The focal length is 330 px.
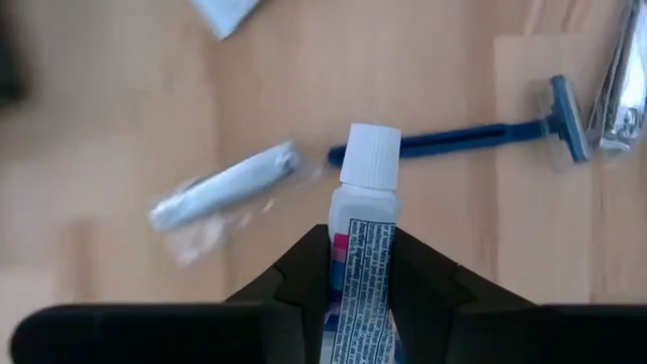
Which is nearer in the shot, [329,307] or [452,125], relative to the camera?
[329,307]

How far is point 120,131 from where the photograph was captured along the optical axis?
0.544 feet

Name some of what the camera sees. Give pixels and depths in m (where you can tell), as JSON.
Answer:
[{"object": "clear-wrapped toothbrush", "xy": [225, 189]}, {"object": "blue razor", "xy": [476, 137], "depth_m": 0.154}, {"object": "white cap", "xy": [371, 157], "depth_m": 0.092}]

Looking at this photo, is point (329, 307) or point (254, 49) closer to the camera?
point (329, 307)

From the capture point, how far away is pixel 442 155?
161 millimetres

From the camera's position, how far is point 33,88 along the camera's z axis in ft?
0.544

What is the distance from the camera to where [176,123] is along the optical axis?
0.165 meters

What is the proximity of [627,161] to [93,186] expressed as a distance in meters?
0.268

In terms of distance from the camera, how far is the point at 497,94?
15.8 cm

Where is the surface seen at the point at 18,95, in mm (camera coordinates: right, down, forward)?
(-158, -46, 166)

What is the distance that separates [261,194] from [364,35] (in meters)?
0.093

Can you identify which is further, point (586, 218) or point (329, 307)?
point (586, 218)

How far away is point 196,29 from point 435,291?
0.162 m

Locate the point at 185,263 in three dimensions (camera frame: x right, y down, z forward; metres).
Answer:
(-0.073, 0.041, 0.169)

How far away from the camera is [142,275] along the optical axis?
0.171 m

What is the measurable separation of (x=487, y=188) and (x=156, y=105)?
171 mm

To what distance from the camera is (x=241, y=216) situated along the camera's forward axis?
16.6cm

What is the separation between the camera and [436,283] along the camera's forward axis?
0.066m
